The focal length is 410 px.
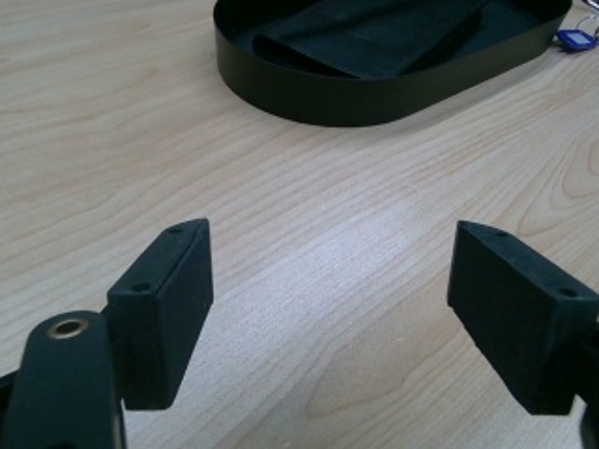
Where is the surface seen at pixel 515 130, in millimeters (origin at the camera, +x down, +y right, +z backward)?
(-57, 131, -248)

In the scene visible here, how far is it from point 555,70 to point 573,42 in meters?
0.039

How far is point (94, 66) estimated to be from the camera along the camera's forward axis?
0.259 m

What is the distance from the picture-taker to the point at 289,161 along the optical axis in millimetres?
213

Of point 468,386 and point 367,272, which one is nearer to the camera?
point 468,386

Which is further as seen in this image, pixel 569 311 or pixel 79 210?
pixel 79 210

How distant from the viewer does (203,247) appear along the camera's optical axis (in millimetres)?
93

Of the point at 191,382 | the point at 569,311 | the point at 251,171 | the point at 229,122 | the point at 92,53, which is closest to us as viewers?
the point at 569,311

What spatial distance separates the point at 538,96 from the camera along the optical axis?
275 millimetres

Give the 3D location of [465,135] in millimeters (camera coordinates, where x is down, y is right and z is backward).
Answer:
(-52, 97, -240)

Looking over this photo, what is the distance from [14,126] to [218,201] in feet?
0.414

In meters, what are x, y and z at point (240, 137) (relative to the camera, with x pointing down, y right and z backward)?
(-0.048, -0.032, -0.223)

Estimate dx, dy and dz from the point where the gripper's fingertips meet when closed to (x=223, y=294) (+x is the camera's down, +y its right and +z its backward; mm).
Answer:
(20, -37, -45)

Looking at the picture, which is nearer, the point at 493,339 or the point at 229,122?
the point at 493,339

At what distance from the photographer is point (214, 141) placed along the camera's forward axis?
0.219m

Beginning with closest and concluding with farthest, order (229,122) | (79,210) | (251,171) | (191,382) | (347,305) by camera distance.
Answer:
1. (191,382)
2. (347,305)
3. (79,210)
4. (251,171)
5. (229,122)

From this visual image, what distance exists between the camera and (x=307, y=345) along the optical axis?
0.148 meters

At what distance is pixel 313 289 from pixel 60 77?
0.211 metres

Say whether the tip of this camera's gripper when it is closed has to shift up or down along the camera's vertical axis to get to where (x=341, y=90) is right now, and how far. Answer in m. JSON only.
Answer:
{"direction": "up", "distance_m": 0.079}

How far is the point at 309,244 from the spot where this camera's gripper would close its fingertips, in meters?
0.065

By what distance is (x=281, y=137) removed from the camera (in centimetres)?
22.5

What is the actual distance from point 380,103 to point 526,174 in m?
0.088

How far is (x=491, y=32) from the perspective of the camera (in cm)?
33.1

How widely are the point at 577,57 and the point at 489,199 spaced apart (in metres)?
0.203

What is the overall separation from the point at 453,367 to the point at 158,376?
114 mm

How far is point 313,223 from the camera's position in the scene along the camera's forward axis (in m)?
0.187

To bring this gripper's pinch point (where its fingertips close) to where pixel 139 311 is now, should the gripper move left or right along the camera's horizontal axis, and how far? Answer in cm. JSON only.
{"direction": "left", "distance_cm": 3.4}
